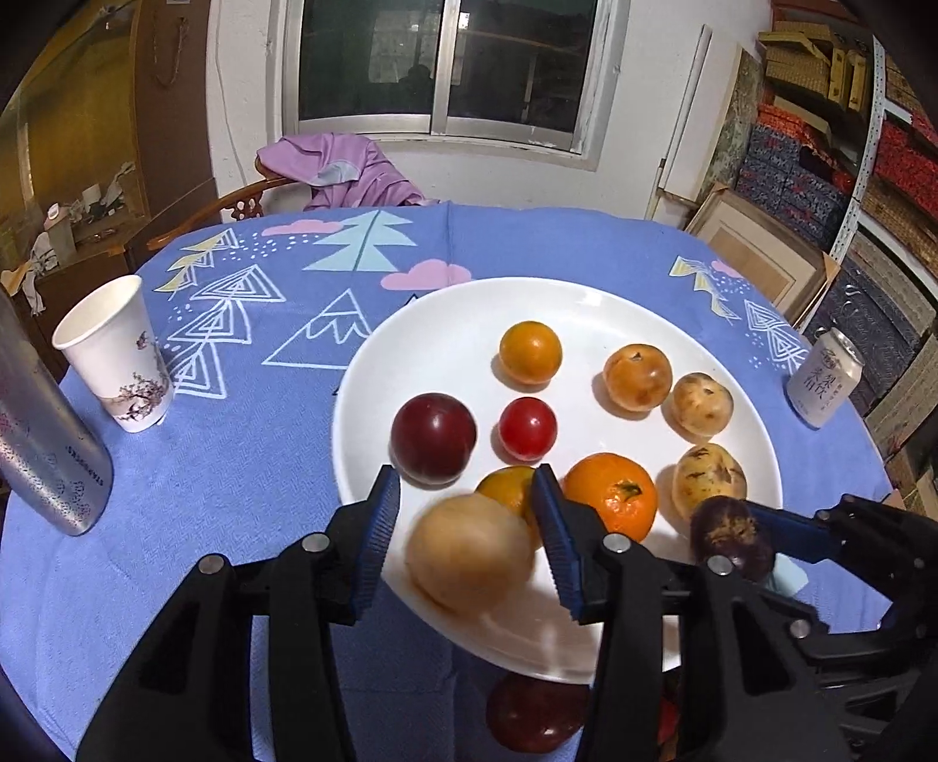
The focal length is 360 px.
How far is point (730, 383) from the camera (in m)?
0.204
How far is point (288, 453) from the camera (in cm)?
17.6
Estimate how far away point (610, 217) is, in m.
0.482
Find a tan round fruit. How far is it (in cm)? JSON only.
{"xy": [704, 472], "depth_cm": 14.0}
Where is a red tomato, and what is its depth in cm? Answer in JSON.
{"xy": [526, 424], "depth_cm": 16.5}
